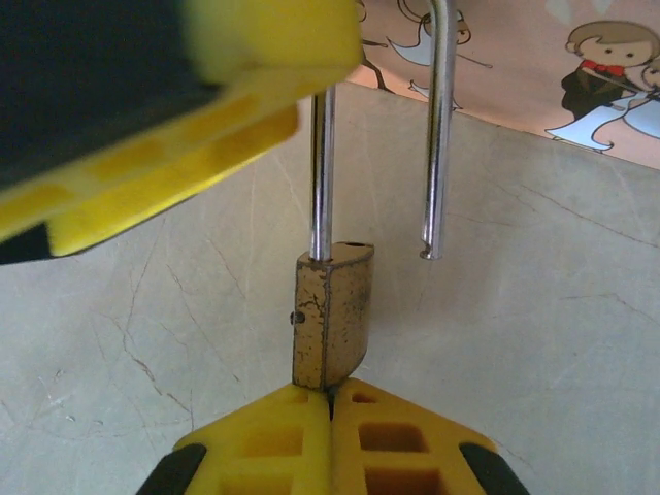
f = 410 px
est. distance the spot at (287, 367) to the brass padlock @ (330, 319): 0.037 m
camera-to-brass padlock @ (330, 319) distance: 0.080 m
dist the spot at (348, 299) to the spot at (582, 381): 0.055 m
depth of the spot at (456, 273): 0.103 m
